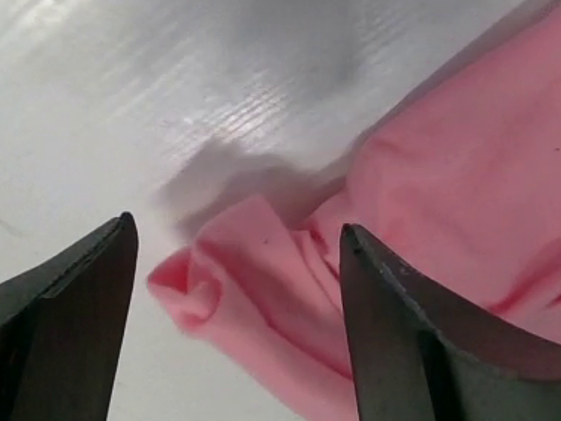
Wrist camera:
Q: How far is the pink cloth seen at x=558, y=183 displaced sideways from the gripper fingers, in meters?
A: 0.106 meters right to line up with the pink cloth seen at x=558, y=183.
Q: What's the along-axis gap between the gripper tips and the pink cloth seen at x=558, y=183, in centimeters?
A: Approx. 4.0 centimeters.
